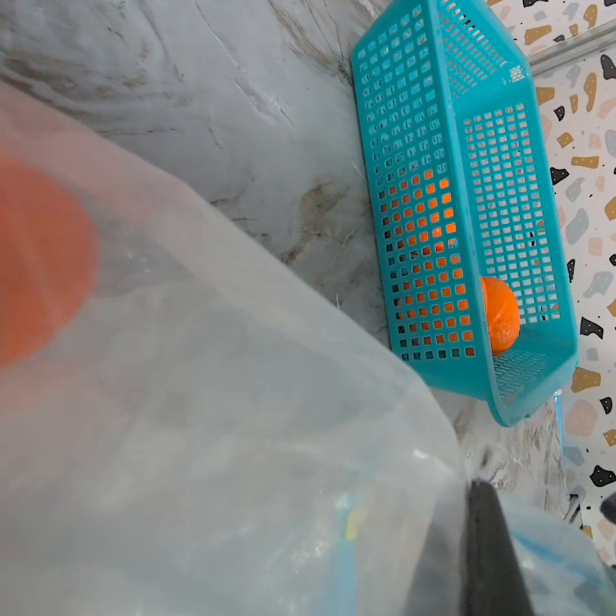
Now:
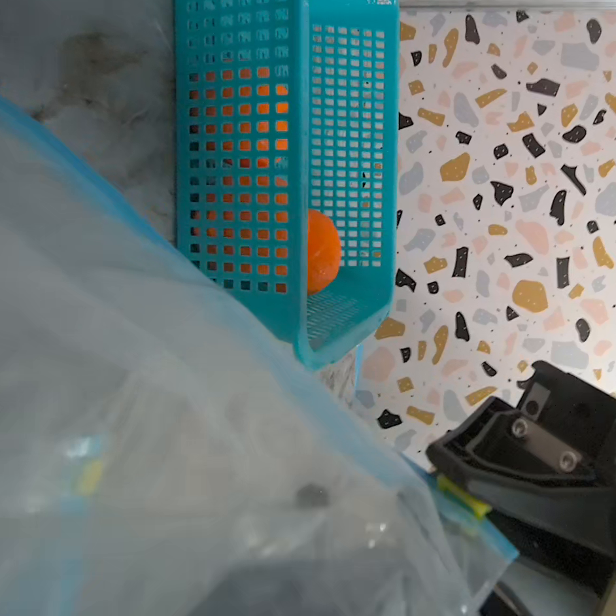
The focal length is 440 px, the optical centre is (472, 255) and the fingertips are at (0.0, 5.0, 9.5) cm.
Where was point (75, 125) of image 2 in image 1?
[314, 254]
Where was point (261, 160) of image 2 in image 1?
[438, 245]
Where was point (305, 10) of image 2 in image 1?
[451, 114]
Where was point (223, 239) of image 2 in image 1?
[419, 318]
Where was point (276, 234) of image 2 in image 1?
[459, 305]
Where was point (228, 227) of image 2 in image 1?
[422, 306]
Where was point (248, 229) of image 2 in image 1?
[437, 306]
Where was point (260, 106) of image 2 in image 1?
[430, 202]
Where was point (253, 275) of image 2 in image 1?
[447, 344]
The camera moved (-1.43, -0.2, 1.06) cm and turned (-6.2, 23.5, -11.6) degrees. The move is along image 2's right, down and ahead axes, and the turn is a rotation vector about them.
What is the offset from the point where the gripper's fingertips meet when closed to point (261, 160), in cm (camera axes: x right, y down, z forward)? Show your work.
Same point in image 1: (438, 245)
Lens distortion: small
Without the rotation = (438, 245) rotated by (6.2, -23.5, 11.6) degrees = (247, 165)
Shift in x = 247 − 261 = -14 px
Pixels from centre = 247 − 472 = -225 px
Depth = (focal length × move right − pixels from centre × move ahead) ÷ shift = (440 × (-1.43) − (-225) × 1.06) ÷ (-14) = (-629.2 − (-238.5)) ÷ (-14) = -390.7 ÷ (-14) = 27.9 cm
Right of the camera ≈ -13.4 cm
Down from the camera ≈ -5.7 cm
From the fingertips = (right, down, depth) − fingertips = (-13.4, -5.7, 27.9) − (0.0, 5.0, 9.5) = (-13.4, -10.7, 18.4) cm
Is that point where the fingertips would close? no
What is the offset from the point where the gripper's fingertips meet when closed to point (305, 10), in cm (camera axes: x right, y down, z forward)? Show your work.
Same point in image 1: (451, 114)
Lens distortion: small, but non-square pixels can throw off triangulation
Depth ≈ 26.1 cm
Right of the camera ≈ -9.9 cm
Down from the camera ≈ -13.6 cm
From the fingertips = (right, down, depth) − fingertips = (-9.9, -13.6, 26.1) − (0.0, 5.0, 9.5) = (-9.9, -18.6, 16.6) cm
Is that point where the fingertips would close? no
